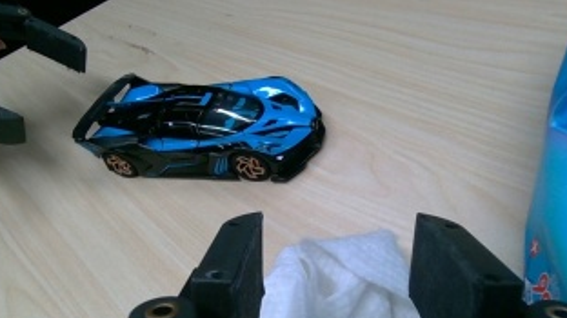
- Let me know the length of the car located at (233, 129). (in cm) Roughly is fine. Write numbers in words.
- fifteen centimetres
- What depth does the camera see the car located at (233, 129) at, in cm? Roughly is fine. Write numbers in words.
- twenty-two centimetres
